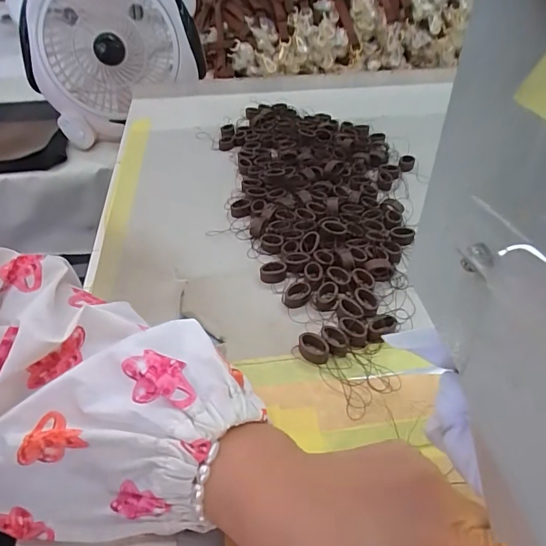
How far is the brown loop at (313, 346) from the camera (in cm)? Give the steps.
Endpoints: (314, 332), (314, 364)
Physical size ~ 2.0 cm
Size in pixels = 364 - 332 = 32 px
Focal length ~ 430 px
Distance from the camera = focal length * physical size / size in pixels = 430 * 2.0 / 32 = 26.9 cm
